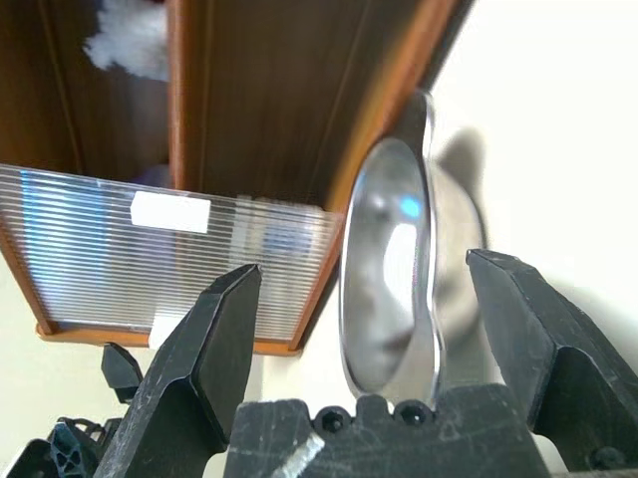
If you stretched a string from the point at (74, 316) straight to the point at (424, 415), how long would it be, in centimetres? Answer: Straight line: 49.7 cm.
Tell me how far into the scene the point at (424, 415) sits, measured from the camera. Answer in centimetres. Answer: The depth is 6.2 cm.
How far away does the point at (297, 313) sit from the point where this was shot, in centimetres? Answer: Looks like 47.6 cm.
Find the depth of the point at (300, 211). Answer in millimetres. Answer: The point at (300, 211) sits about 384 mm away.
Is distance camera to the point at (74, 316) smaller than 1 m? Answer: Yes.
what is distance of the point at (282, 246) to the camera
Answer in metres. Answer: 0.405 m.
